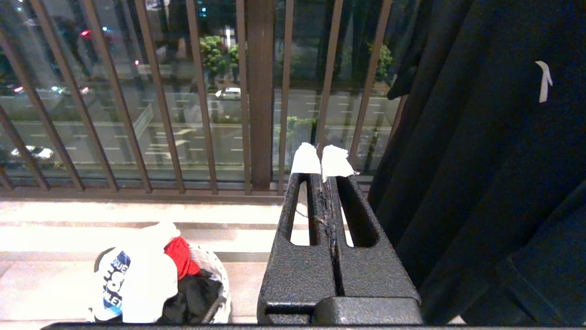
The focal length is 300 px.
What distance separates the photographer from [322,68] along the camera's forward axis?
885 millimetres

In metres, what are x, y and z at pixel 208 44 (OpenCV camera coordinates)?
(-0.239, -0.342, 0.833)

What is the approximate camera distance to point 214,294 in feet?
2.775

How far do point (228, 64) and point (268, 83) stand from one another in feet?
0.428

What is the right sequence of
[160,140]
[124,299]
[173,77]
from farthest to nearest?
1. [160,140]
2. [173,77]
3. [124,299]

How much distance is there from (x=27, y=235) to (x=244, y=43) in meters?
1.215

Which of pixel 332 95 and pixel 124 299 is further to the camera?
pixel 332 95

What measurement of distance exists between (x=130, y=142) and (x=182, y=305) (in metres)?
0.571

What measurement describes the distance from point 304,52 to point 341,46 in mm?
107

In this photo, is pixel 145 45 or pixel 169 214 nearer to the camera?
pixel 145 45

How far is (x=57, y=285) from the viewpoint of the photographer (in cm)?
118.3

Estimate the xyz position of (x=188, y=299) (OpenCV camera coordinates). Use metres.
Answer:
(-0.299, 0.377, 0.837)

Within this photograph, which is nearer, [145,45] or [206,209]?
[145,45]

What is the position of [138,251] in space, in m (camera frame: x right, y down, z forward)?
(-0.433, 0.236, 0.820)

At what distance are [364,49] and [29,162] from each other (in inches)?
47.80

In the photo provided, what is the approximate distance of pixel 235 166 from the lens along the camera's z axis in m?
1.151

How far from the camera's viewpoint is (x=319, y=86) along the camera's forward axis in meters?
0.927

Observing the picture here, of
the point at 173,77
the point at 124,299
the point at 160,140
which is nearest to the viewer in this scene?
the point at 124,299

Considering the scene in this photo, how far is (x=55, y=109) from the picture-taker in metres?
0.952

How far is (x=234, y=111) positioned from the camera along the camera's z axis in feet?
3.255

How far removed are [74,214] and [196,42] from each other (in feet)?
2.688

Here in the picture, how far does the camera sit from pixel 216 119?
100.1 centimetres

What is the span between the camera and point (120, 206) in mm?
1149
